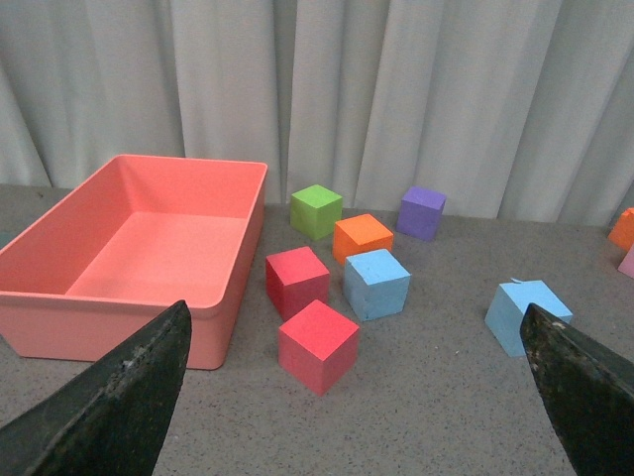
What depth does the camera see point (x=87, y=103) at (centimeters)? about 67.9 cm
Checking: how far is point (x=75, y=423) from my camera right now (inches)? about 2.4 in
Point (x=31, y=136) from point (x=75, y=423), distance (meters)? about 0.835 m
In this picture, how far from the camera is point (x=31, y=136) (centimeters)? about 70.8 cm
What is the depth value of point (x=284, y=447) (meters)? about 0.354 m
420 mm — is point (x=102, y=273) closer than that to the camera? nope
